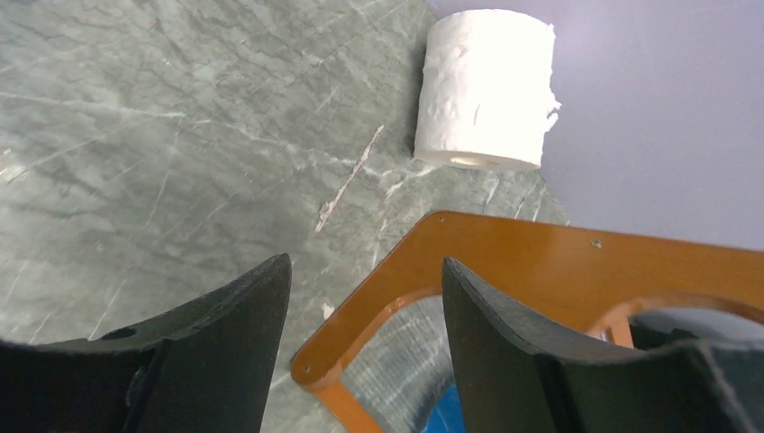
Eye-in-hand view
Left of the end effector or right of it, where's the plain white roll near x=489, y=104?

right

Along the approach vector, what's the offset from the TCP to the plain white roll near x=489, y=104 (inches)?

6.0 in

